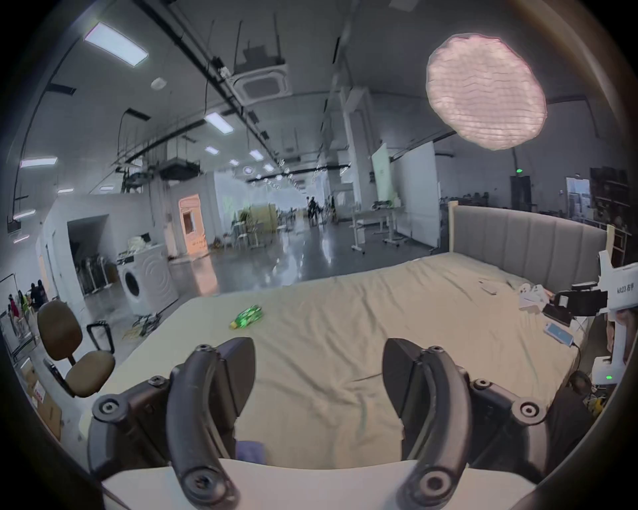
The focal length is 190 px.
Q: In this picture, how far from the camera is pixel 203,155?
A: 5.91 m
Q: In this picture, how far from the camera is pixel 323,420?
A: 0.31 m
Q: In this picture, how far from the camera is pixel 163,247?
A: 2.04 m
